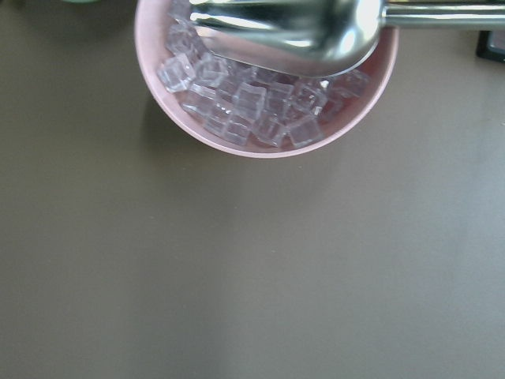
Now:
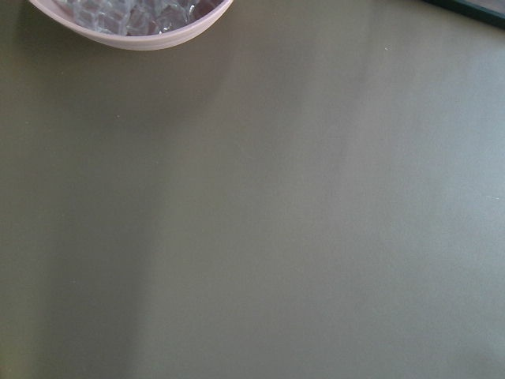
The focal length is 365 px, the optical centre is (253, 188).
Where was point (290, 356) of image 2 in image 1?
out of view
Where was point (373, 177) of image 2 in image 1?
[484, 257]
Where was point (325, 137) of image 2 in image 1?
[432, 217]
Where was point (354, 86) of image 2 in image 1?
[460, 163]
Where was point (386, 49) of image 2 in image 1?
[492, 124]
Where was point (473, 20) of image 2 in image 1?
out of view
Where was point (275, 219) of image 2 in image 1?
[383, 304]
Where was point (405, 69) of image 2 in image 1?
out of view
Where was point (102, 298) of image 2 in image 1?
out of view
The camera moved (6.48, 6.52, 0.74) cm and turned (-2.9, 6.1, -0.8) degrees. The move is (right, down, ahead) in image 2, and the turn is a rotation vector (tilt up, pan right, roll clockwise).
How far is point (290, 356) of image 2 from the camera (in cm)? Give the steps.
Same point in image 1: out of view, so can't triangulate
Depth by eye ≈ 37.0 cm
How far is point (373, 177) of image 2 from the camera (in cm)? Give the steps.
Same point in image 1: (484, 257)
Lens distortion: small
With the camera's turn undone = (484, 257) rotated by (2.9, -6.1, 0.8) degrees = (430, 237)
Shift in y = 237 - 177 = 60 px
Pixels from centre = 237 - 188 = 49 px
Depth = (focal length × move down - pixels from centre × move ahead) / shift = (365 × 6.52 - 49 × 0.74) / 60 = (2379.8 - 36.26) / 60 = 2343.54 / 60 = 39.1 cm
